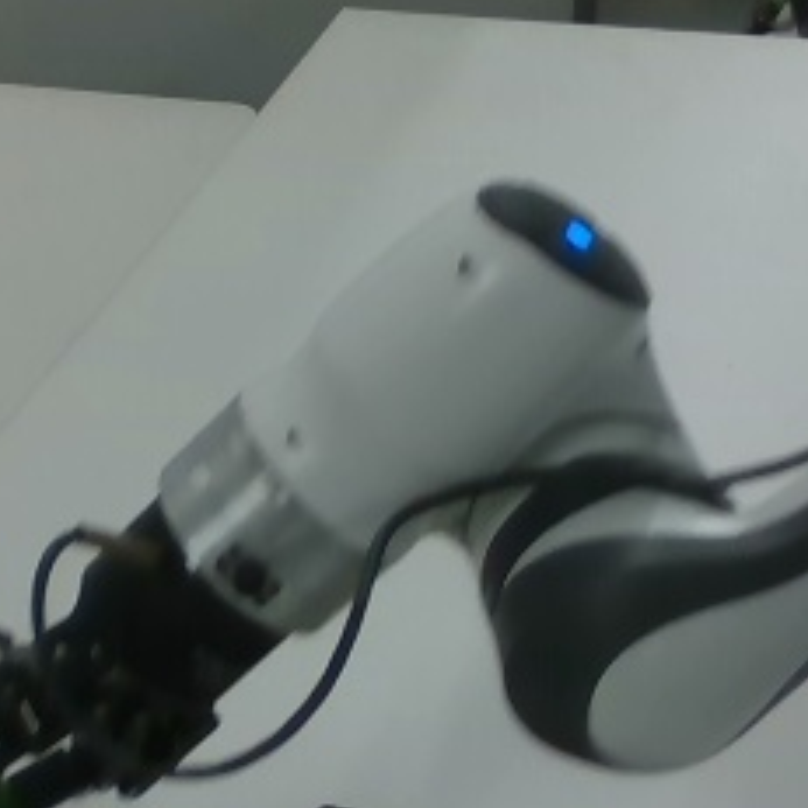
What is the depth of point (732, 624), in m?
0.708
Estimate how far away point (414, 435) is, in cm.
73.8
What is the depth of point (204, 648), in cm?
79.4
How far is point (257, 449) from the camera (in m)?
0.761
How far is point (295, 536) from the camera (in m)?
0.761
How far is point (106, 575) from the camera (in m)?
0.806
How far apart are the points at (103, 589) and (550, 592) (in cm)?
17.6
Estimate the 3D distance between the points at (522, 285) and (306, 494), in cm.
10.6
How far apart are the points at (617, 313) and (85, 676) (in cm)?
24.4
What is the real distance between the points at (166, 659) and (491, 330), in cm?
17.7
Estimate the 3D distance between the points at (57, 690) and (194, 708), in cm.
5.3
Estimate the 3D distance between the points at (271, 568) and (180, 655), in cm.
5.4
